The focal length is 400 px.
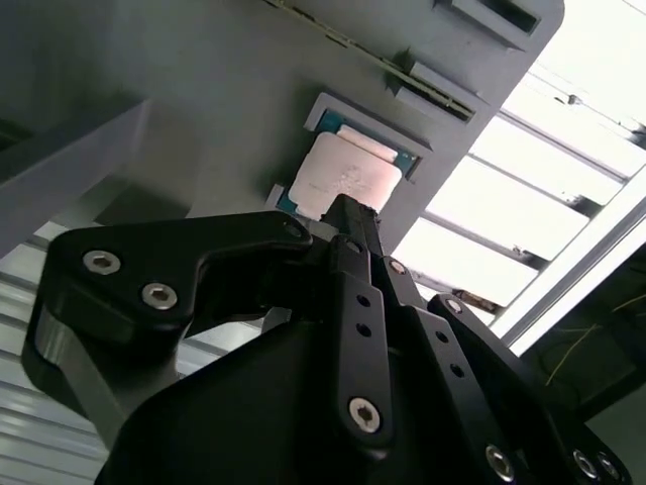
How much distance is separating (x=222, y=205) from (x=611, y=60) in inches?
7.56

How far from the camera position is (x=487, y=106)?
0.154 m

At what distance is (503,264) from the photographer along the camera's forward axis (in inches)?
9.09

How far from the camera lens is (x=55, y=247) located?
0.228ft

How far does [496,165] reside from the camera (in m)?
0.200

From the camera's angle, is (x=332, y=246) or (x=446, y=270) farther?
(x=446, y=270)

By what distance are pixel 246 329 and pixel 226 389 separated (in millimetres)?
209

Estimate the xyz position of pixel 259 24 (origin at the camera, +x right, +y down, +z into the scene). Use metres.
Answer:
(-0.025, -0.089, 0.164)

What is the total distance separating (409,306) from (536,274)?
16.7 cm

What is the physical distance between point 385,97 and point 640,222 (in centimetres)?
15.6

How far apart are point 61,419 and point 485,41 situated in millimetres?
411

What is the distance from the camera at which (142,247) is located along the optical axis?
0.080m

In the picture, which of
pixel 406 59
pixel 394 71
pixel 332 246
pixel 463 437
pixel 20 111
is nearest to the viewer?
pixel 463 437

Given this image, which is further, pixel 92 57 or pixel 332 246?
pixel 92 57

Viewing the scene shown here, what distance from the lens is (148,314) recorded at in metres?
0.066

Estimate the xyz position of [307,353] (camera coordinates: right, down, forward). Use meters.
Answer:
(-0.003, 0.023, 0.080)

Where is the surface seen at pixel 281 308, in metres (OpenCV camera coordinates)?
(-0.011, 0.019, 0.113)

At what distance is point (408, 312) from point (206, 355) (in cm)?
22.0

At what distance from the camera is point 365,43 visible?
0.545 feet

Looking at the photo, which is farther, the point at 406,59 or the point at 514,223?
the point at 514,223

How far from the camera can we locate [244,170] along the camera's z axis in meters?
0.199

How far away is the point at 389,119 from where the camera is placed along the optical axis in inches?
7.16

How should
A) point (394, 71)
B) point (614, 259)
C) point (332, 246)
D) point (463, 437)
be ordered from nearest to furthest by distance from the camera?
point (463, 437), point (332, 246), point (394, 71), point (614, 259)
